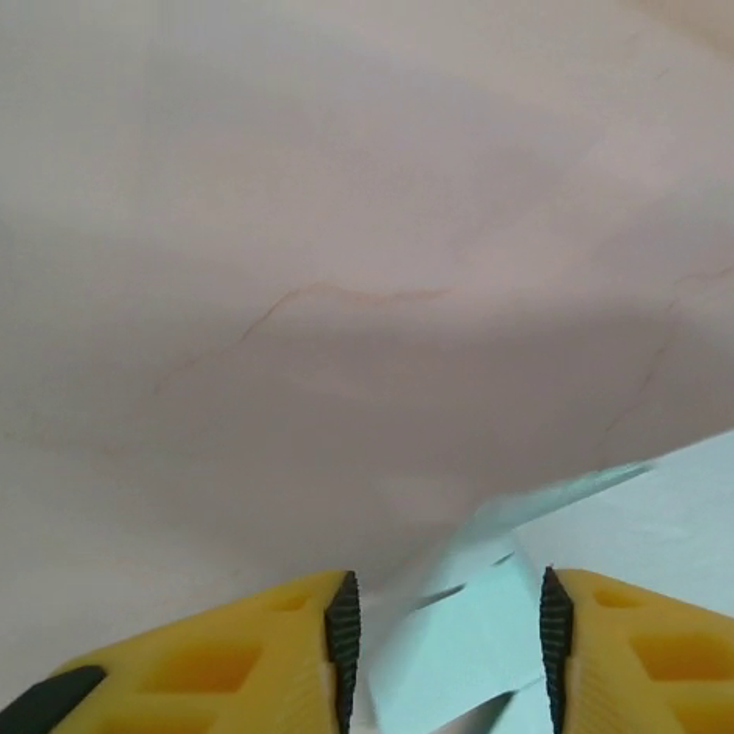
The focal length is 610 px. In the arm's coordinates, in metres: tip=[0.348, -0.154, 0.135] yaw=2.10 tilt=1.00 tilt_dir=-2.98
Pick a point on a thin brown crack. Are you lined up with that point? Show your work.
Thin brown crack: pixel (321, 288)
Where the gripper would land if lowered vertically: (261, 633)
Error right in the image ≈ 0.007 m
Error up in the image ≈ 0.127 m
Image right, in the arm's axes = (cos(yaw), sin(yaw)) = (cos(2.10), sin(2.10)) = (-0.505, 0.863)
Image up, in the arm's axes = (-sin(yaw), cos(yaw)) = (-0.863, -0.505)
Move = error right × image right + error up × image up = 0.007 × (-0.505, 0.863) + 0.127 × (-0.863, -0.505) = (-0.113, -0.058) m
Goal = tip + move = (0.348, -0.154) + (-0.113, -0.058) = (0.235, -0.212) m
Length of the move = √((-0.113)² + (-0.058)²) = 0.127 m
Lined up (within 0.02 m)? 0.127 ≥ 0.02, so no
